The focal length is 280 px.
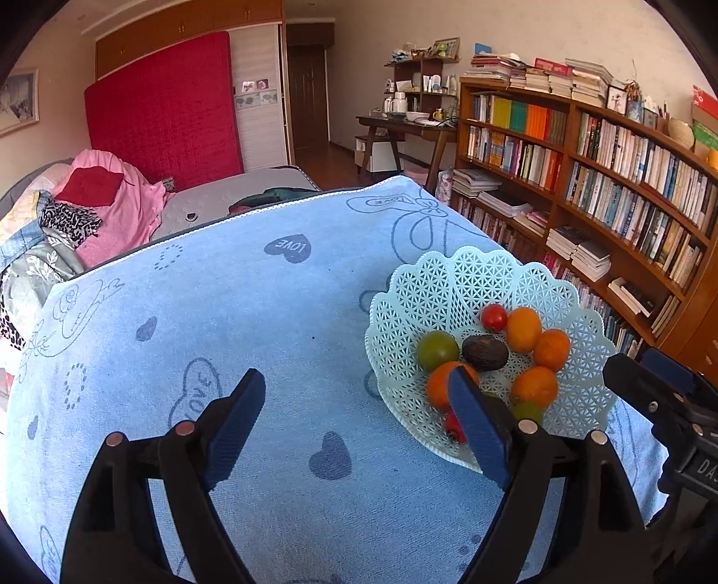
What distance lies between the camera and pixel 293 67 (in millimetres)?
3690

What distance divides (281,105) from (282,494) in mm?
3560

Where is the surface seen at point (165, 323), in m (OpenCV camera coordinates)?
(-0.219, 0.031, 0.263)

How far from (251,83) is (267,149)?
898 millimetres

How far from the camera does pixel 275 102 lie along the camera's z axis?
257.8 centimetres

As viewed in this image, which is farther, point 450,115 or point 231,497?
point 450,115

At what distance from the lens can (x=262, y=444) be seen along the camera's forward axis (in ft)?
0.591

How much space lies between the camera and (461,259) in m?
0.263

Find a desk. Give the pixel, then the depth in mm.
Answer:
[404, 130], 1706 mm

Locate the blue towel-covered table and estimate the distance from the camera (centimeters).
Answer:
[251,306], 28.7 centimeters

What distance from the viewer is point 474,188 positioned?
60.56 inches

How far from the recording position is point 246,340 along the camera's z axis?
0.253m

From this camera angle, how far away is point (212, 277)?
0.324 meters

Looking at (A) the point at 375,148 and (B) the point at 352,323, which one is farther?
(A) the point at 375,148

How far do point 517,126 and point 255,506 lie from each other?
1784 mm

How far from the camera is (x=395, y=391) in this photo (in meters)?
0.165

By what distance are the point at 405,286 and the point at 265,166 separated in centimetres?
332.5

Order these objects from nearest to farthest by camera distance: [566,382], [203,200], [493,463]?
1. [493,463]
2. [566,382]
3. [203,200]

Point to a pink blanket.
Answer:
[121,202]

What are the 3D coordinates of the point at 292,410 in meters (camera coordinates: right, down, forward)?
(-0.050, 0.090, 0.203)
